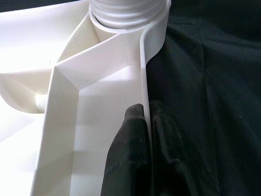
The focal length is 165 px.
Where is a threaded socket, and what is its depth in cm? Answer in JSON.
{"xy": [126, 12], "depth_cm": 9.6}
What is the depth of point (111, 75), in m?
0.146
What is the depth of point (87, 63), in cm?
12.7
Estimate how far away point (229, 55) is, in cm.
11.8
